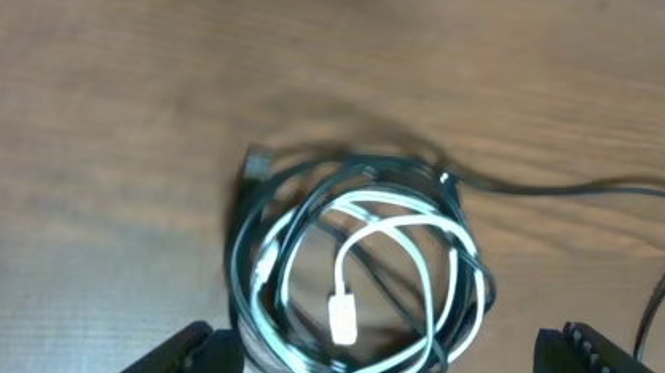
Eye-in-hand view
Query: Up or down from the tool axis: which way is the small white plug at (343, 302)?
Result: Down
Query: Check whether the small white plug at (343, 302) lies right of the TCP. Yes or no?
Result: No
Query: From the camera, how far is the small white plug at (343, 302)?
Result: 11.7 in
